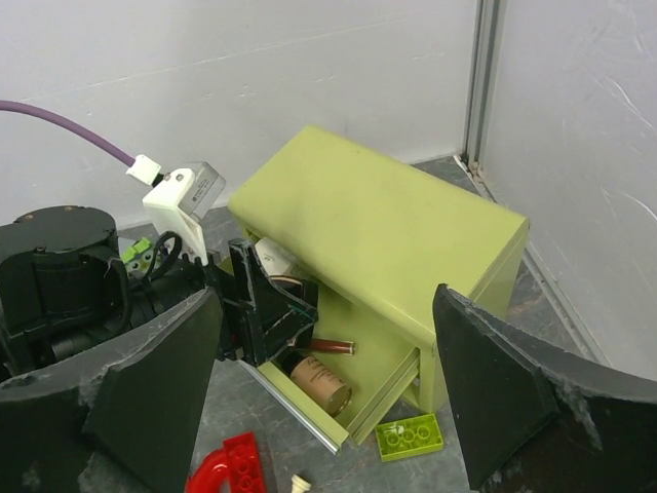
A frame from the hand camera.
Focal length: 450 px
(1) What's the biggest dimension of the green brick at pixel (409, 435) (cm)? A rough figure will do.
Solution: around 6 cm
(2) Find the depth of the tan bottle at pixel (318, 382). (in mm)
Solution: around 407 mm
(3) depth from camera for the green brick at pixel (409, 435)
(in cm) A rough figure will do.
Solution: around 46 cm
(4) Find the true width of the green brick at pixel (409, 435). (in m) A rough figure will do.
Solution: around 0.04 m
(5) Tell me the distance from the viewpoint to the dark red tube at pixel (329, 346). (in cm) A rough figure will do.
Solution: around 46 cm
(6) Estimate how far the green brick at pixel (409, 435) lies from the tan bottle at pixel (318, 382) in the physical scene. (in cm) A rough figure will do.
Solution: around 13 cm
